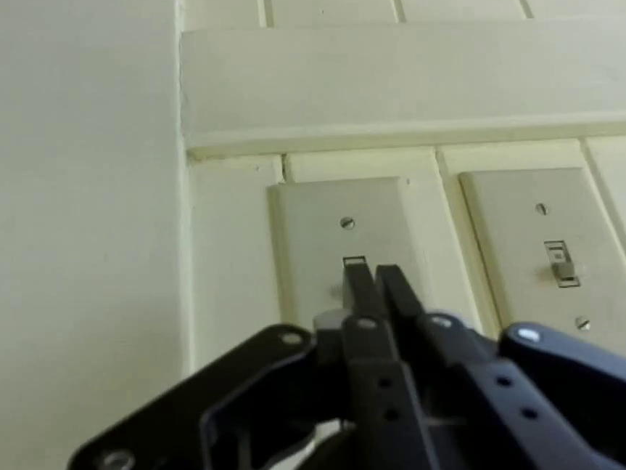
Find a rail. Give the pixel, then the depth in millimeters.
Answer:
[451, 88], 281 millimeters

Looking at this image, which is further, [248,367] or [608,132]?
[608,132]

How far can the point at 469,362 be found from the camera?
4.17 inches

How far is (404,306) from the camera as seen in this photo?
0.140 metres

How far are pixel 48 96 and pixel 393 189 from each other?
0.565 feet

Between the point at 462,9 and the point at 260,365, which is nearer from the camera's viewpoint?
the point at 260,365

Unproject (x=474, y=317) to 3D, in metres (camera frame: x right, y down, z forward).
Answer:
(0.071, 0.037, 0.240)

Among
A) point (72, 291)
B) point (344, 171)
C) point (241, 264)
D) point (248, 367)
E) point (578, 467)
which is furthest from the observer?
point (344, 171)

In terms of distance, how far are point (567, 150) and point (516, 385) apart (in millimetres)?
224

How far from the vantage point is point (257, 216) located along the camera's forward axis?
0.250 m

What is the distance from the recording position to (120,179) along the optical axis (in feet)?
0.763

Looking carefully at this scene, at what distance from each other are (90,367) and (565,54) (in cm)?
28.7

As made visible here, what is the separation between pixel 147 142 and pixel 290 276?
0.091 meters

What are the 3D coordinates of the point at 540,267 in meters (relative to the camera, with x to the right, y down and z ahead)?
(0.103, 0.015, 0.251)

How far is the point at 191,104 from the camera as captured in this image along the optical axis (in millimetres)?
258

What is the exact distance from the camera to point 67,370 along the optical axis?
0.634ft

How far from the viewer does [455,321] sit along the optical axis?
0.430ft

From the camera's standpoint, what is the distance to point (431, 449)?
8.0 centimetres
